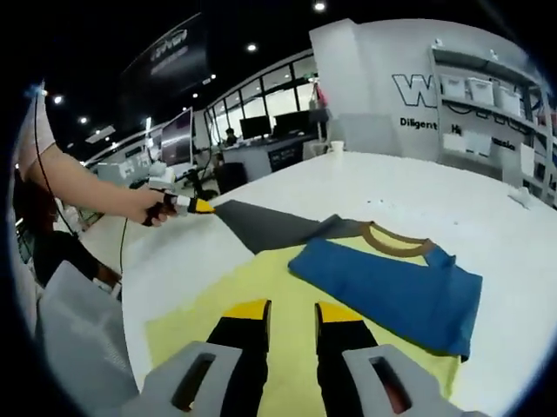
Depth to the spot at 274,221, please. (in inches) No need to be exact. 16 in.
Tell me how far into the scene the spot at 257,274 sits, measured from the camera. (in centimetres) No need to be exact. 28 cm.
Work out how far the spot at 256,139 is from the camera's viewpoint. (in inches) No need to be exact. 105 in.
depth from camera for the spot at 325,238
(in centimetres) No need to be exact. 33 cm.
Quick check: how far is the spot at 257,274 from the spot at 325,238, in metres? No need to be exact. 0.14 m.
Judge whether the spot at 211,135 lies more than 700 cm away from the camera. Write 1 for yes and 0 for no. 0
